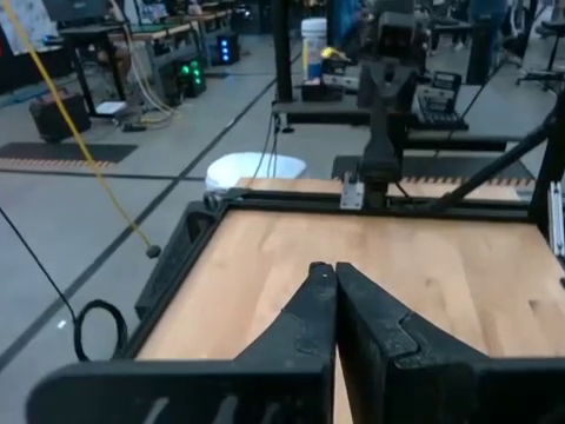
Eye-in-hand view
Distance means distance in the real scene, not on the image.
The point at (59,165) and the point at (359,262): distance?
It comes to 3.51 m.
Please tell me the depth of the point at (59,165) as seen from the camera.
Close to 3.50 m.
Judging by depth only, is the point at (359,262) nearer to the viewer than the point at (73,223)?
Yes.
For this image, determine the depth of the point at (319,121).
Roughly 1.22 m.
Give the depth of the point at (259,114) relative to the camera.
That's 4.35 m.
Tell me the distance from the viewpoint to the point at (482,34).
I'd estimate 2.97 m.
dist the point at (482,34) to the point at (547,218)?
Roughly 2.81 m in a straight line.
